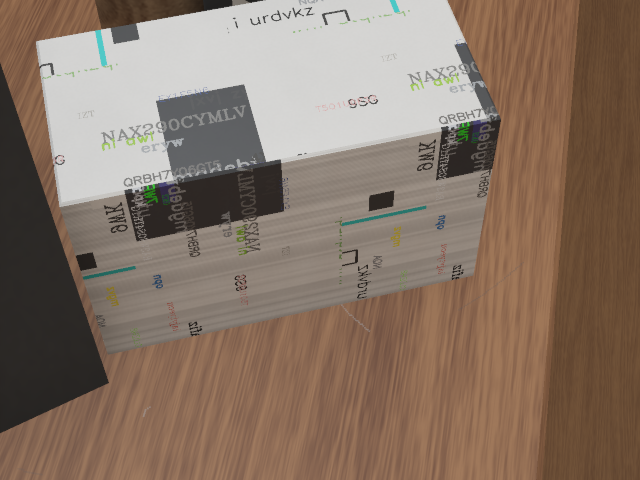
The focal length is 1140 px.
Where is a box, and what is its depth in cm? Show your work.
Position in the image: (266, 160)
Edges: (59, 200), (500, 121)
Span in pixels = √((500 - 59)² + (200 - 121)²) = 448 px
Real span ≈ 12.4 cm
Distance from the camera = focal length × real span / span in pixels = 1140 × 12.4 / 448 = 31.6 cm
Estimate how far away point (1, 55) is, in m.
0.449
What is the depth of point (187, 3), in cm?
41.9
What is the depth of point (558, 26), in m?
0.455
